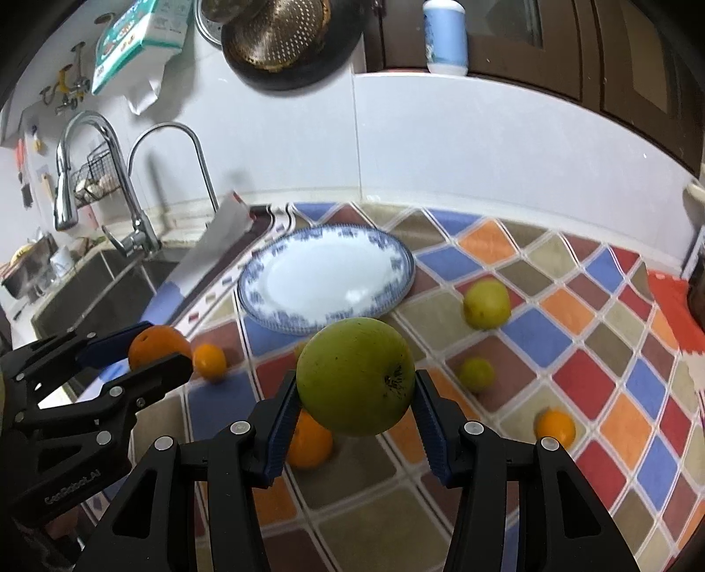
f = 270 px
### I'd like the distance from the camera to the surface at column 476, row 238.
Approximately 14.3 in.

### What's the depth of the surface at column 358, row 314 in this frame?
Approximately 10.5 in.

### From this vantage point, how far off is the surface at column 561, row 136?
Approximately 9.8 in.

### The surface at column 464, row 247 to the surface at column 270, row 335, how far?
Approximately 11.3 in.

### What depth does the camera see the surface at column 432, row 153 at?
Approximately 13.3 in.

### What is the distance between the camera and the surface at column 270, row 335?
Approximately 10.6 in.

### camera to the surface at column 464, row 247 distance pls
Approximately 14.5 in.

### depth of the surface at column 573, row 177
Approximately 11.0 in.

